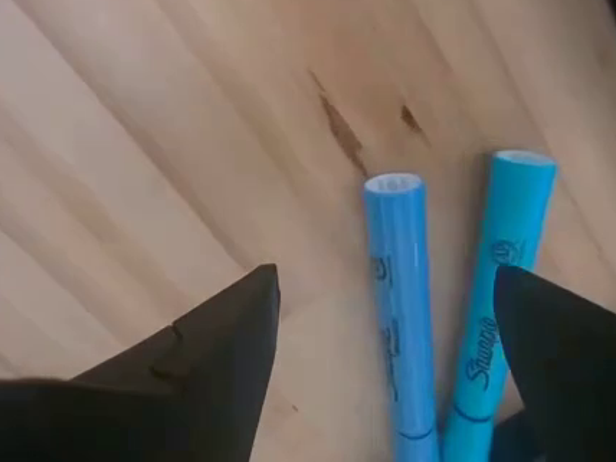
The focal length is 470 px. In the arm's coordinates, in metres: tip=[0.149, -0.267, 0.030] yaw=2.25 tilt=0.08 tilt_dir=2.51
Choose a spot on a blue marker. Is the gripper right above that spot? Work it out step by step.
Blue marker: pixel (396, 190)
Where the gripper would land: (373, 238)
Offset right in the picture ≈ 0.006 m
Offset up in the picture ≈ 0.014 m
Picture right, in the arm's axes = (cos(yaw), sin(yaw)) = (cos(2.25), sin(2.25)) = (-0.628, 0.778)
Picture up, in the arm's axes = (-sin(yaw), cos(yaw)) = (-0.778, -0.628)
Move = offset right × picture right + offset up × picture up = 0.006 × (-0.628, 0.778) + 0.014 × (-0.778, -0.628) = (-0.015, -0.004) m
Target = tip + move = (0.149, -0.267) + (-0.015, -0.004) = (0.134, -0.271) m
Length of the move = √((-0.015)² + (-0.004)²) = 0.016 m
Lined up (within 0.02 m)? 0.016 < 0.02, so yes
